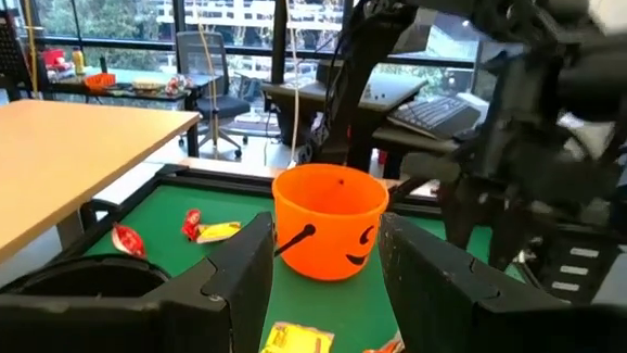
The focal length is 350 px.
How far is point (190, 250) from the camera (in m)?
0.594
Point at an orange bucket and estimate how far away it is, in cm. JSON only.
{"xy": [329, 215], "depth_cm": 46.5}
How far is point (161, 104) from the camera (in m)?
2.015
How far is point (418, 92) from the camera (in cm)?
129.9
